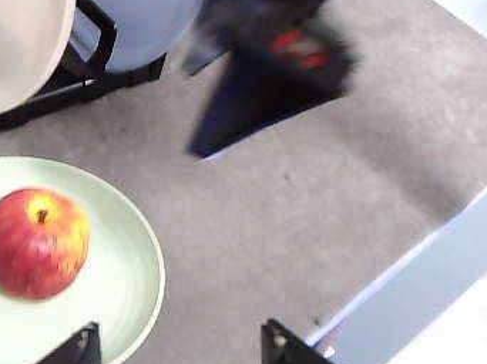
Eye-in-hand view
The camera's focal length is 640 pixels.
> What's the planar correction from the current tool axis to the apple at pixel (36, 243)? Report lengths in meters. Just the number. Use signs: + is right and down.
[-0.094, 0.094]
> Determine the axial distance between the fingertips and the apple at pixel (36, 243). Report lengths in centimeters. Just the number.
27.1
